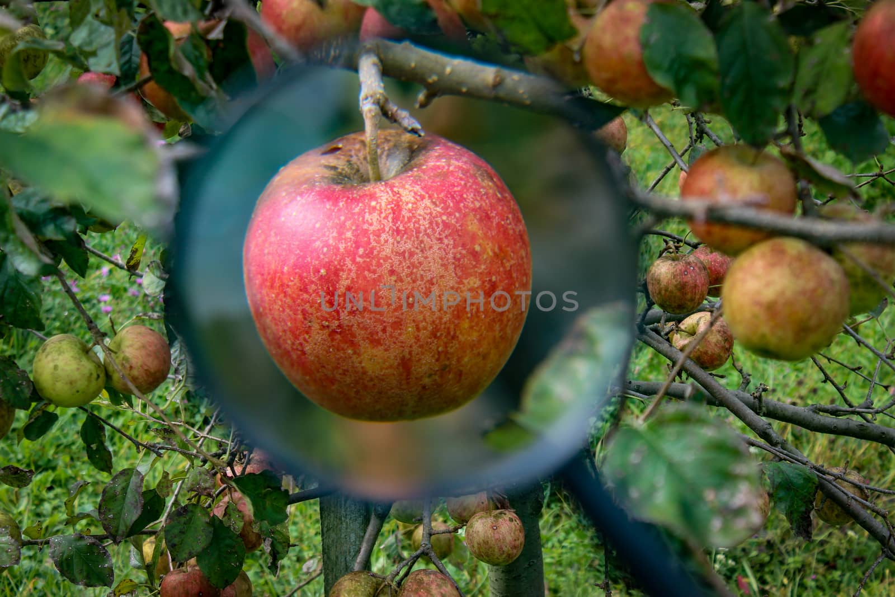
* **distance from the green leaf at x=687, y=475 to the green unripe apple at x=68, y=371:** 56.5 cm
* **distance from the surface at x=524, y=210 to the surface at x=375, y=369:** 13.3 cm
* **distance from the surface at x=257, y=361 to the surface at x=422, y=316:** 12.8 cm
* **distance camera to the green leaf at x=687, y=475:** 49.9 cm
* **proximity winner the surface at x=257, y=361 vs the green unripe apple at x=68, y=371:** the surface at x=257, y=361
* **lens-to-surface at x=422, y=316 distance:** 64.9 cm
